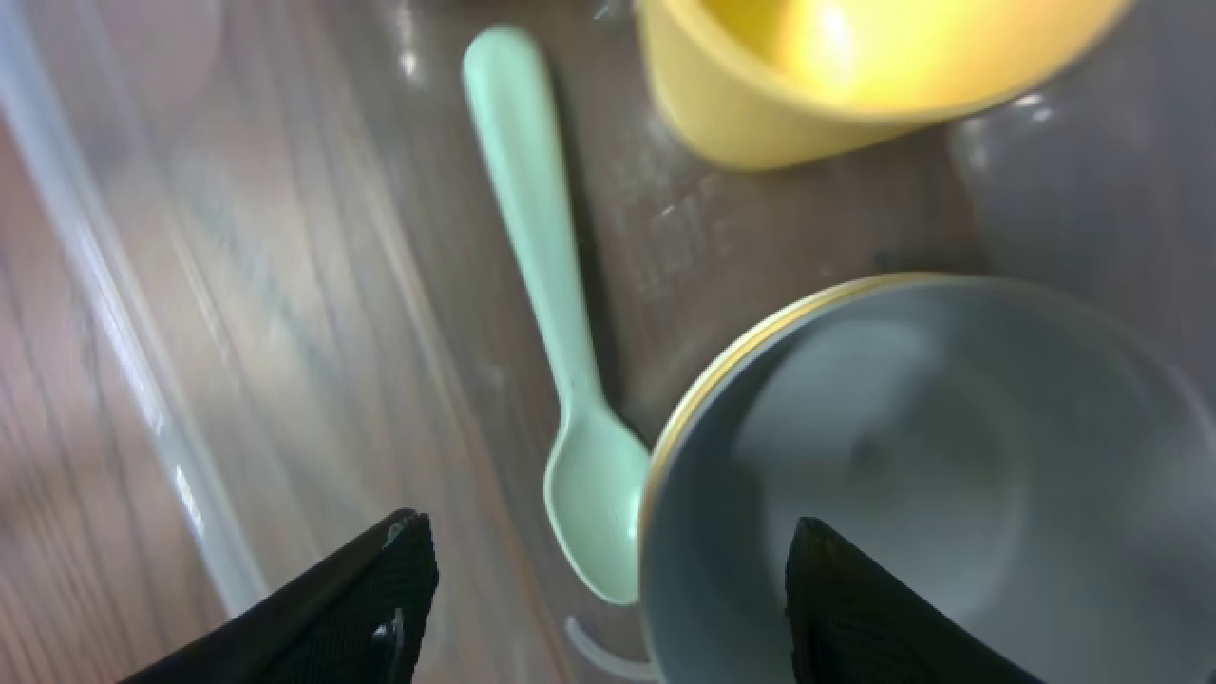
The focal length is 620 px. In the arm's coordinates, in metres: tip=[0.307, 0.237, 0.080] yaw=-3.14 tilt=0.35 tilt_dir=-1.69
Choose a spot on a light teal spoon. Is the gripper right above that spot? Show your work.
Light teal spoon: at (597, 456)
Where the gripper would land: (590, 433)
Error right in the picture ≈ 0.002 m
Error up in the picture ≈ -0.007 m
Picture right, in the arm's axes = (cos(yaw), sin(yaw)) = (cos(-3.14), sin(-3.14)) = (-1.000, -0.002)
Picture up, in the arm's axes = (-sin(yaw), cos(yaw)) = (0.002, -1.000)
Move = error right × picture right + error up × picture up = 0.002 × (-1.000, -0.002) + (-0.007) × (0.002, -1.000) = (-0.002, 0.007) m
New position = tip + move = (0.307, 0.237) + (-0.002, 0.007) = (0.305, 0.244) m
Distance to move = √((-0.002)² + 0.007²) = 0.007 m
Lined up (within 0.02 m)? 0.007 < 0.02, so yes
